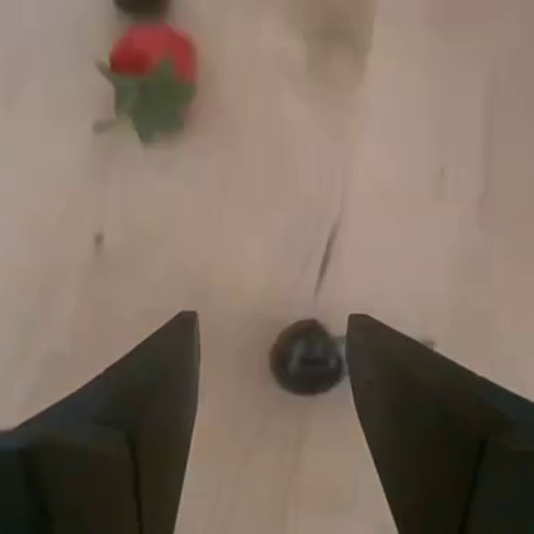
Query: Which edge should a side-to-side scan start from, right or left, if the strawberry at (153, 61) is meant to come after the dark berry?
A: right
B: left
Result: A
Query: Suppose the strawberry at (153, 61) leans over sideways onto the dark berry. Which side of the strawberry at (153, 61) should be propped, right or left, camera's view?
A: right
B: left
Result: A
